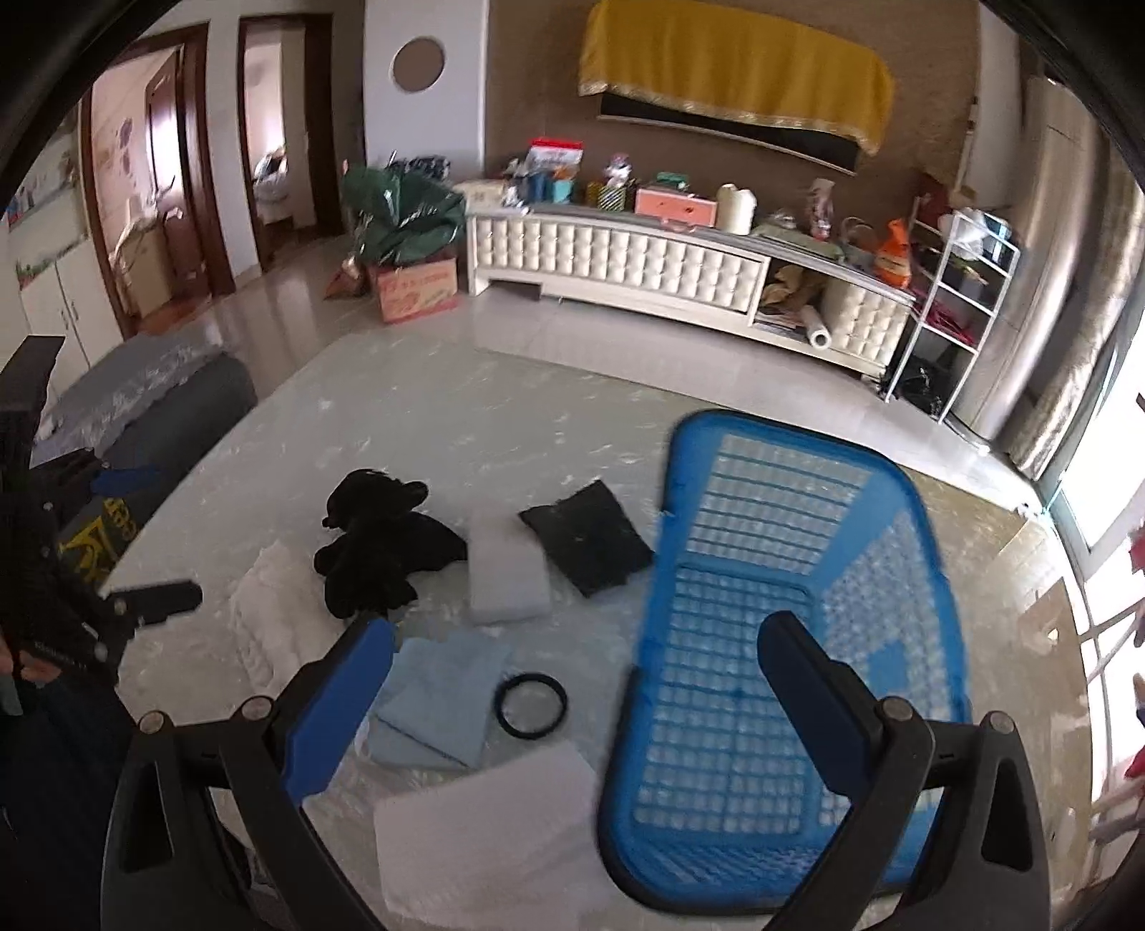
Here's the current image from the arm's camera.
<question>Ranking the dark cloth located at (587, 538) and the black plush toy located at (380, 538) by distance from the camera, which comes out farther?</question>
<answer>The dark cloth</answer>
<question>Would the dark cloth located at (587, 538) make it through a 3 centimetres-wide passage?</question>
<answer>No</answer>
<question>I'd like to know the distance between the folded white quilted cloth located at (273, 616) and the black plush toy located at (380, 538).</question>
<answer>11.0 centimetres</answer>
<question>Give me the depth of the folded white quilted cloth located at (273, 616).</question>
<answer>23.4 centimetres</answer>
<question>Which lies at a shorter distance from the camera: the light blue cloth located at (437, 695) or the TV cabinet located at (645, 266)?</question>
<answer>The light blue cloth</answer>
